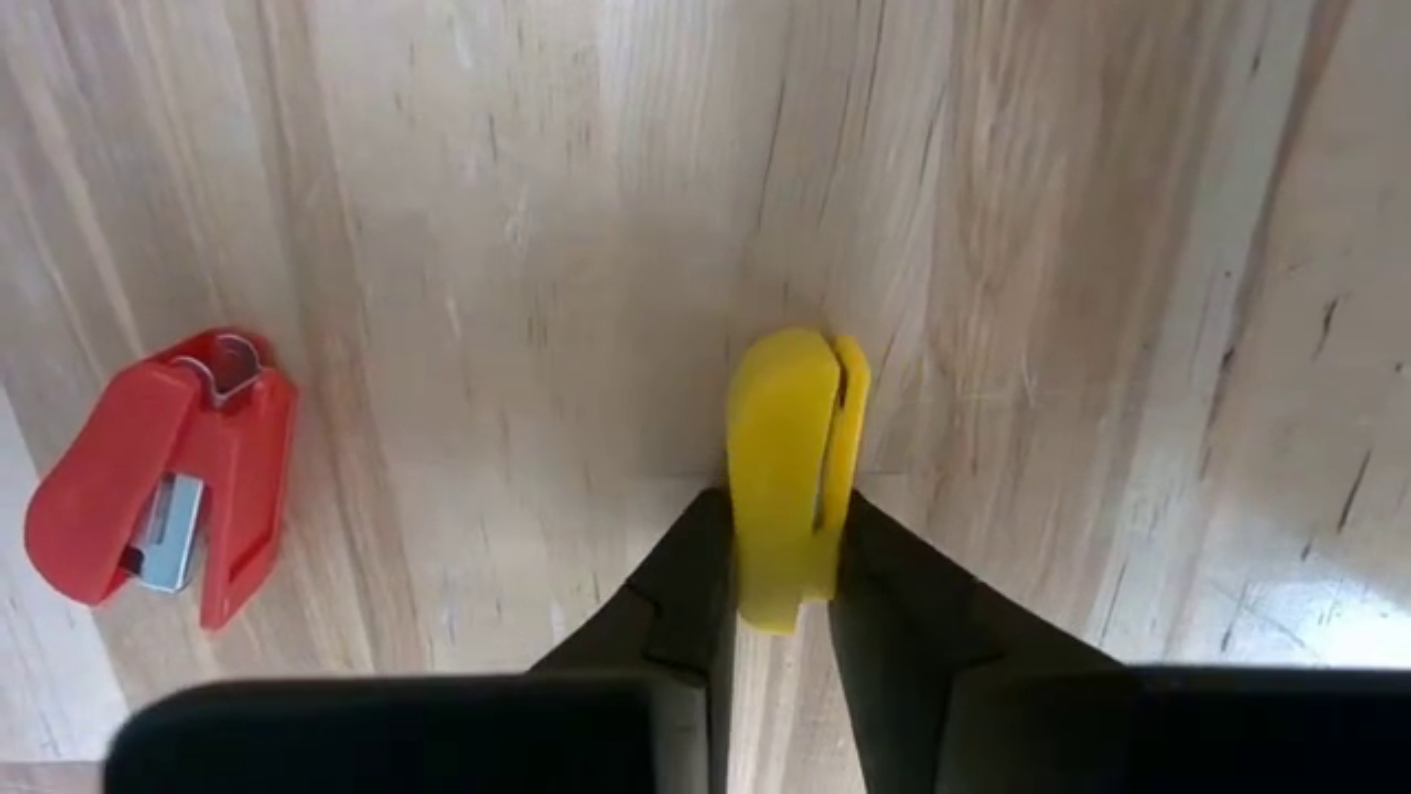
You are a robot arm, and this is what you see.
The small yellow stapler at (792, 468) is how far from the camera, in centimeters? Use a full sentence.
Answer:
Seen from the camera, the small yellow stapler at (792, 468) lies at a depth of 9.2 cm.
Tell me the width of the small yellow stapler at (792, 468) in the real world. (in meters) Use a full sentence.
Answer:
The width across the small yellow stapler at (792, 468) works out to 0.016 m.
